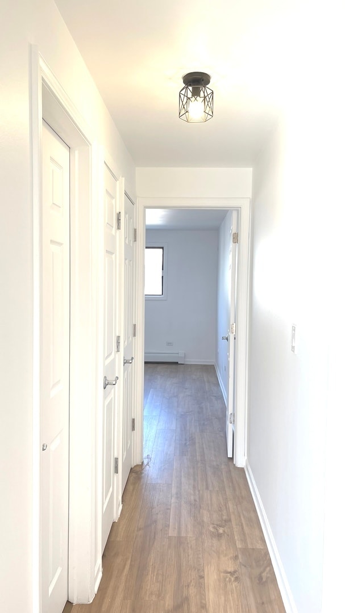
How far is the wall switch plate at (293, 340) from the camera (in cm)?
184.6
